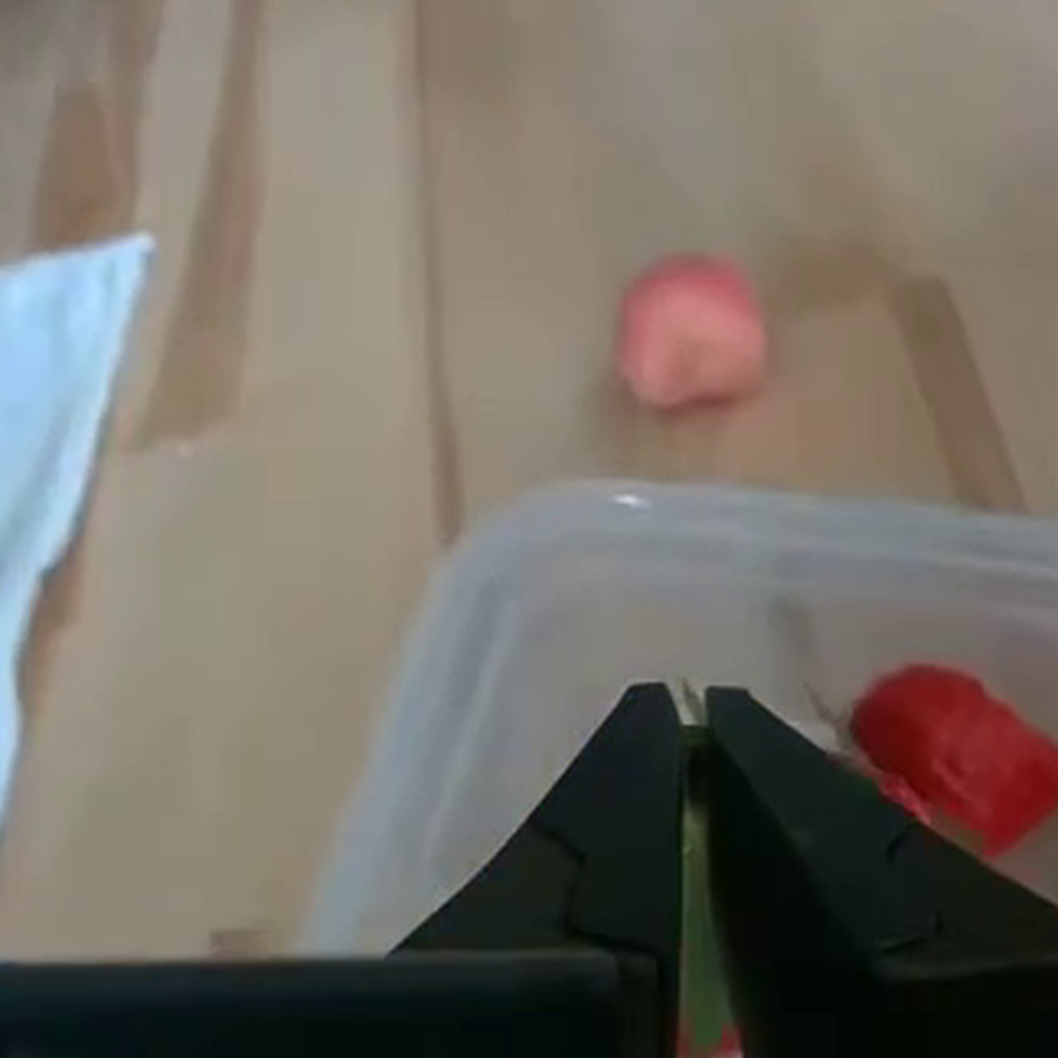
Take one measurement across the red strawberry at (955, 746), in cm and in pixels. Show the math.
True span ≈ 3.1 cm
Opposite edges: (878, 683), (1042, 817)
Span in the image = sqrt((1042 - 878)^2 + (817 - 683)^2) = 212 px
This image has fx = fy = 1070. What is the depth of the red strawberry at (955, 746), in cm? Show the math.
Distance = focal length * true span / span in the image = 1070 * 3.1 / 212 = 15.6 cm
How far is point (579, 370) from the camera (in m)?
0.251
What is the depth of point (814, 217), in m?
0.251
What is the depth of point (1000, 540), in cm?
15.1
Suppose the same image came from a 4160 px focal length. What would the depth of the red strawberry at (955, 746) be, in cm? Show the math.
Distance = focal length * true span / span in the image = 4160 * 3.1 / 212 = 60.8 cm
